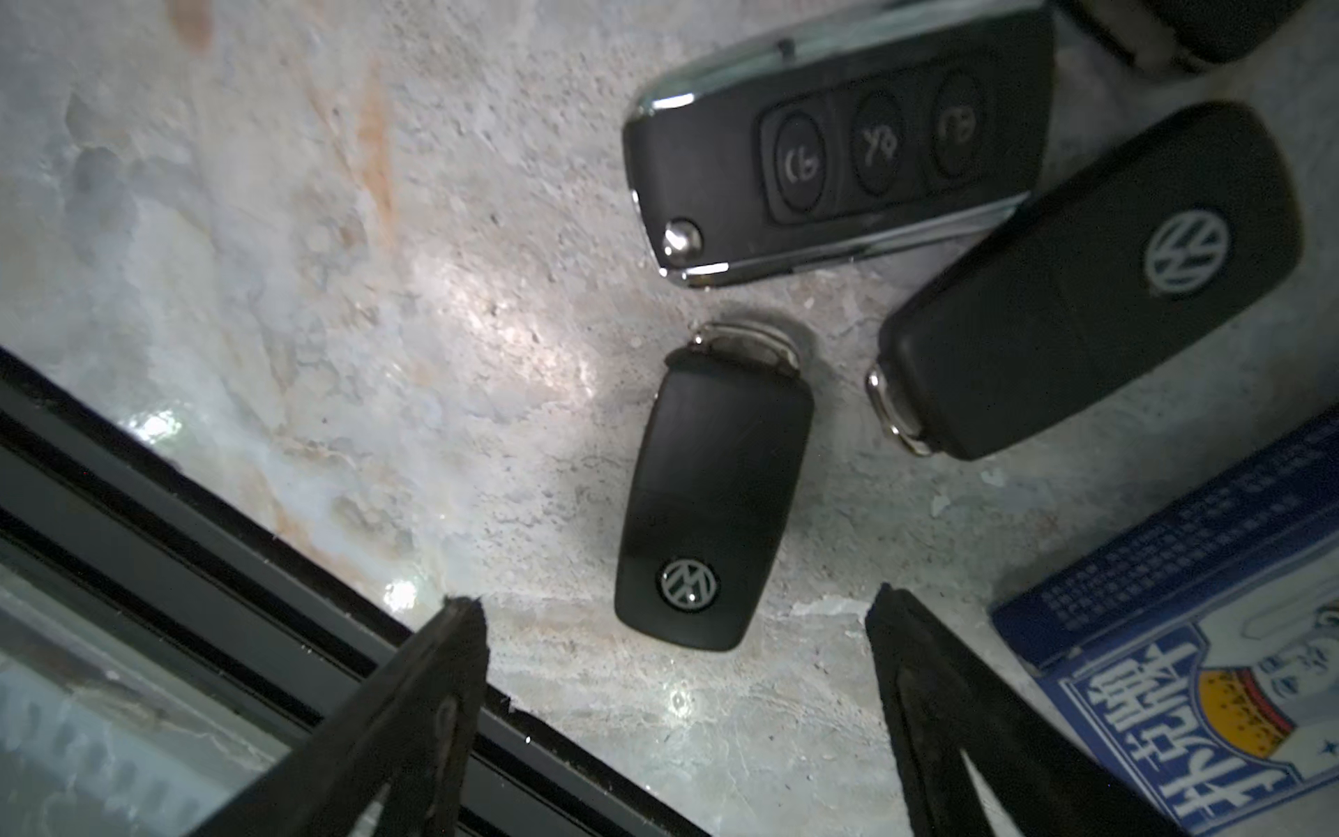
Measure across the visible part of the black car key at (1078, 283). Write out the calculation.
Real size ≈ 3.6 cm
Endpoints: (1029, 207), (1138, 375)
Size in pixels = √((1138 - 1029)² + (375 - 207)²) = 200 px
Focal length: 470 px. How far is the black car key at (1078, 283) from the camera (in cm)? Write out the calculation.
Distance = focal length × real size / size in pixels = 470 × 3.6 / 200 = 8.5 cm
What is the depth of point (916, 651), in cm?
8.7
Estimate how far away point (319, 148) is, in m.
0.104
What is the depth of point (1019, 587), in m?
0.116
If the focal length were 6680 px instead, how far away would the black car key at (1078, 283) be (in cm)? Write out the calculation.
Distance = focal length × real size / size in pixels = 6680 × 3.6 / 200 = 120.2 cm
